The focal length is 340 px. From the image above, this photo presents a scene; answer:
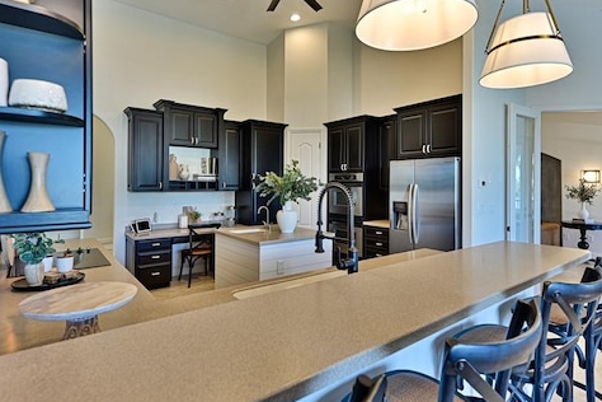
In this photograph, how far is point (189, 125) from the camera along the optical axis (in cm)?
528

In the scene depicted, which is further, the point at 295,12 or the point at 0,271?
the point at 295,12

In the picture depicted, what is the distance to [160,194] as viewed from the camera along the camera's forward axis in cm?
552

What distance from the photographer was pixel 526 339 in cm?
84

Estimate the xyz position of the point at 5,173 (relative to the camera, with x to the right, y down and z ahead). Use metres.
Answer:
(-0.75, -0.07, 0.88)

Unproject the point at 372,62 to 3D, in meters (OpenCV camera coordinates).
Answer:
(1.24, -2.37, 5.71)

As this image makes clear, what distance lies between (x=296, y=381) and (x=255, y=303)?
458 millimetres

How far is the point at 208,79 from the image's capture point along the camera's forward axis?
5962 millimetres

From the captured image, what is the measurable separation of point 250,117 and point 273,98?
561 millimetres

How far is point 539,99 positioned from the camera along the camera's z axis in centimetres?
442

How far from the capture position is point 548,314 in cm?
121

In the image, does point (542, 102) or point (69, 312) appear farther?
point (542, 102)

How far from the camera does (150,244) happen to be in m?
4.81

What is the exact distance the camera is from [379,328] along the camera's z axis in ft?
3.01

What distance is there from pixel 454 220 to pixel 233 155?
3661mm

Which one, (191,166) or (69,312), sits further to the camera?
(191,166)

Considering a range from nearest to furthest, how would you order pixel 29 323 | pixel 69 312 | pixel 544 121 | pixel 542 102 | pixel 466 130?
pixel 69 312, pixel 29 323, pixel 466 130, pixel 542 102, pixel 544 121

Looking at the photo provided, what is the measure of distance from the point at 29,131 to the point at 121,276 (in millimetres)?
1420

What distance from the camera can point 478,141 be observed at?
3.73 metres

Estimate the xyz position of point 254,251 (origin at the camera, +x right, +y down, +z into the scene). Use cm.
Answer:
(-41, 45, 314)

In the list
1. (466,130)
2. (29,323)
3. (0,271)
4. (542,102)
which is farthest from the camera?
(542,102)

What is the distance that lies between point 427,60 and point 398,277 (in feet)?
14.9

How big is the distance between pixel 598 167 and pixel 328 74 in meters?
6.18
